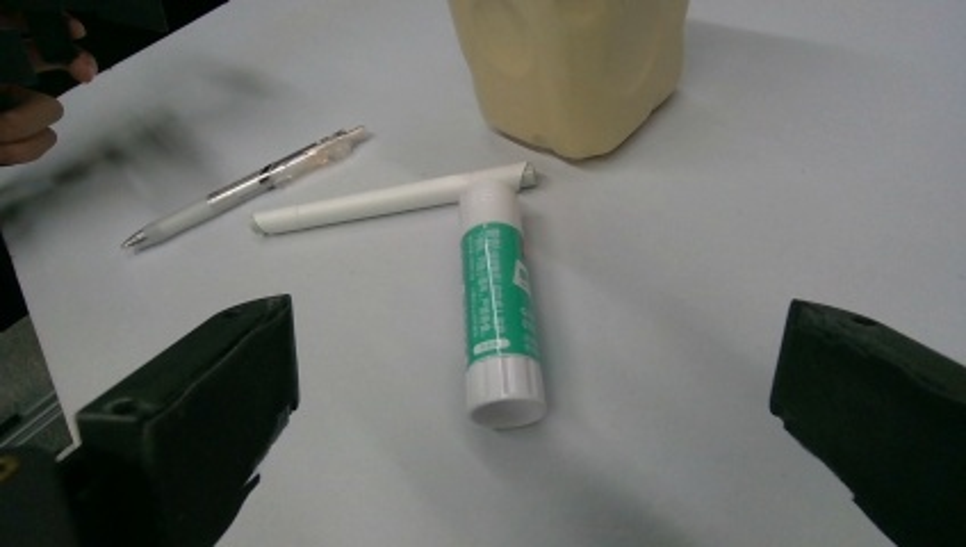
- camera-nearest of the beige holder at 575,62 and the white pen at 326,151: beige holder
- the green label at 502,324 / the white pen at 326,151 distance (centimetres): 17.5
- required jaw opening for the green label at 502,324 (centimetres): 2.2
- distance from camera to the green label at 502,324 (centimetres): 16.0
